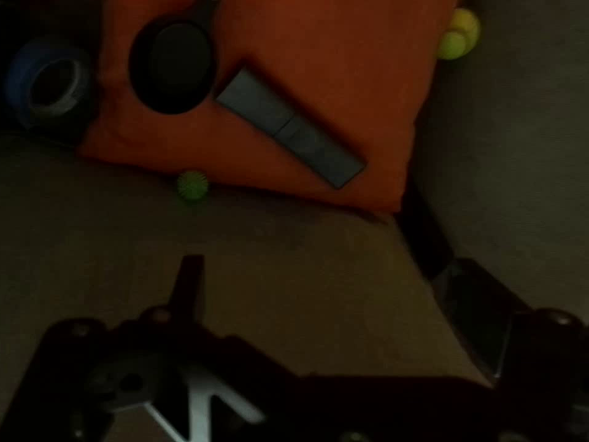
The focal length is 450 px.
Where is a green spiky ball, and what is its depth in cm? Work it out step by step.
Pixel: (192, 185)
Edges: (176, 187), (209, 184)
Size in the image = sqrt((209 - 176)**2 + (187 - 184)**2) = 33 px
Real size ~ 4.0 cm
Distance = focal length * real size / size in the image = 450 * 4.0 / 33 = 54.5 cm
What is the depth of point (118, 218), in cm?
49.6
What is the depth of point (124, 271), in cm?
45.8
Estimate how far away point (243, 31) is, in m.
0.430
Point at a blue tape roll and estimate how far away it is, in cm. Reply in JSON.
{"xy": [49, 83], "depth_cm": 54.9}
